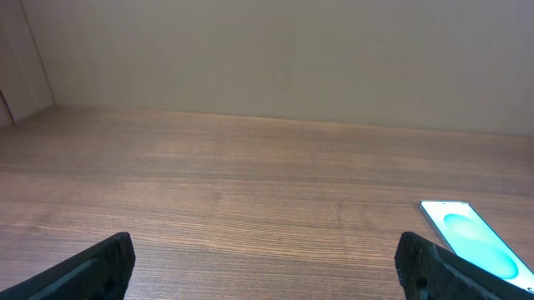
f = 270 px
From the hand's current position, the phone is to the right.
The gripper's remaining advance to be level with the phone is 18.0 centimeters.
